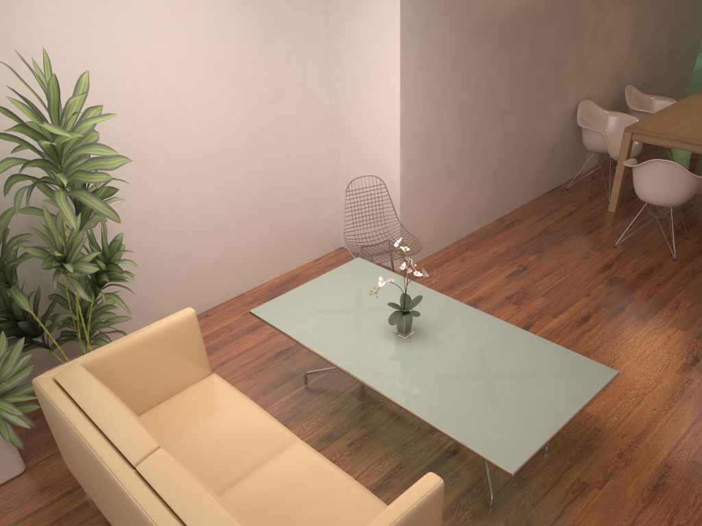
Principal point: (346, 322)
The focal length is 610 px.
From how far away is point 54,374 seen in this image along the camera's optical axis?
284 centimetres

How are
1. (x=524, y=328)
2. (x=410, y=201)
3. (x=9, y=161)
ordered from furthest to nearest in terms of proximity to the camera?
(x=410, y=201) > (x=524, y=328) > (x=9, y=161)

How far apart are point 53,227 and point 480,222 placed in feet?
12.9

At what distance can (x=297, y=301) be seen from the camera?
3734 mm

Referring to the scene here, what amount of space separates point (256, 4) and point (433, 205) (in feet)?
6.74

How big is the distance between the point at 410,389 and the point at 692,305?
2.74 meters

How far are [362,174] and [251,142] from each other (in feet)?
3.19

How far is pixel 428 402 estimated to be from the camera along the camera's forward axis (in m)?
2.91

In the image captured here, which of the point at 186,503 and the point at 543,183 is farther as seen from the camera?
the point at 543,183

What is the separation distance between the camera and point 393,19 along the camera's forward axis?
4103 mm

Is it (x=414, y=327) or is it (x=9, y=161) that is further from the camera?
(x=414, y=327)

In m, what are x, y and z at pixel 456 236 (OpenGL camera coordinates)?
(1.00, 0.78, -5.53)

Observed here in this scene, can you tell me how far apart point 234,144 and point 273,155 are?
372 millimetres

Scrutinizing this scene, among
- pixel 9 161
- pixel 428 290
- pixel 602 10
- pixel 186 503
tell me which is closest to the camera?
pixel 186 503

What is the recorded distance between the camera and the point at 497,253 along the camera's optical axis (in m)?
5.32

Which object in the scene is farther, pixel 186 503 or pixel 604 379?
pixel 604 379

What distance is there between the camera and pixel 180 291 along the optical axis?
4526mm

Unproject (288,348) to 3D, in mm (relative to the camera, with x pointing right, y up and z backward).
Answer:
(-413, -193, -4281)

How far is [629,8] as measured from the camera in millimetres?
6156

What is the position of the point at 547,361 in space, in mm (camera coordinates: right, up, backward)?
(1036, -208, -3123)

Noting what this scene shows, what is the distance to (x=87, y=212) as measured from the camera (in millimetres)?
3325

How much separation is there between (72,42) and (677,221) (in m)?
5.22

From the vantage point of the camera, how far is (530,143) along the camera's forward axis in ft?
19.1
